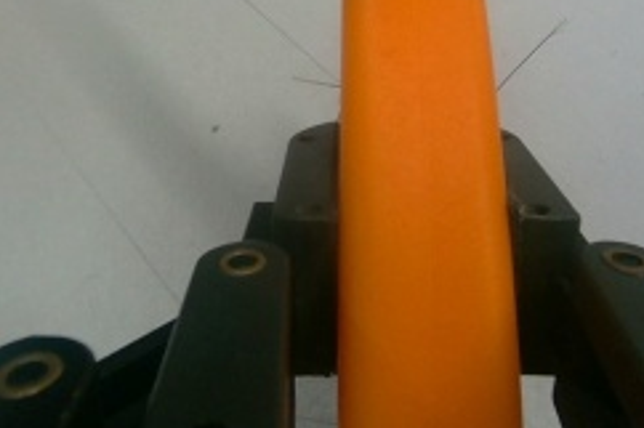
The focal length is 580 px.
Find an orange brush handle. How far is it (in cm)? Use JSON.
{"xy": [424, 317], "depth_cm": 7.1}
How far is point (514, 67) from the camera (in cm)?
23.0
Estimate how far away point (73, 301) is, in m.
0.172
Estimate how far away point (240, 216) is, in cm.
18.9
